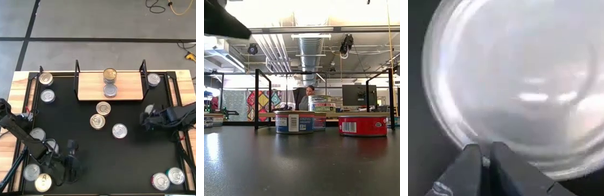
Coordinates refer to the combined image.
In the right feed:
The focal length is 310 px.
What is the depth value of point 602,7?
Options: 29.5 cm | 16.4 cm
16.4 cm
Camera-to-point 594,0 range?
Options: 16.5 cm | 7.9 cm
16.5 cm
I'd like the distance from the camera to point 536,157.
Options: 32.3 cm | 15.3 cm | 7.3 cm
15.3 cm
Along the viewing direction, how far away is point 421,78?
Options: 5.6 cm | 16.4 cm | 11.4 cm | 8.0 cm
16.4 cm
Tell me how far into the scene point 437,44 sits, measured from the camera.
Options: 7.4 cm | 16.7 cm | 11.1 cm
16.7 cm
